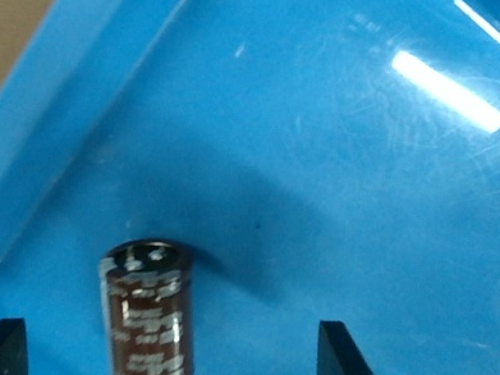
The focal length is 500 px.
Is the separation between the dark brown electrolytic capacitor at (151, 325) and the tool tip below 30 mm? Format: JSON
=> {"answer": true}
